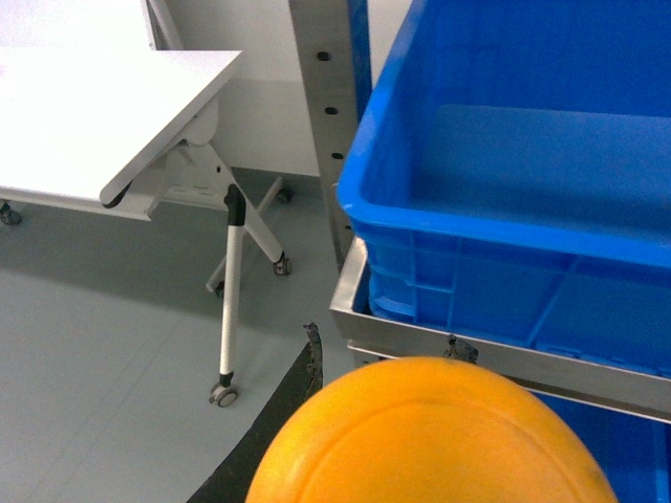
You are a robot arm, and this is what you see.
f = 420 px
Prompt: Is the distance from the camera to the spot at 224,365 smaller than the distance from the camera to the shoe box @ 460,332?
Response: shoe box not visible

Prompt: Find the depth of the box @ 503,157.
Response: around 48.3 centimeters

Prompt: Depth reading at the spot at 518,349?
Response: around 34.3 centimeters

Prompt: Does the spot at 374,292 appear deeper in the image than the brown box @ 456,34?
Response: not in frame

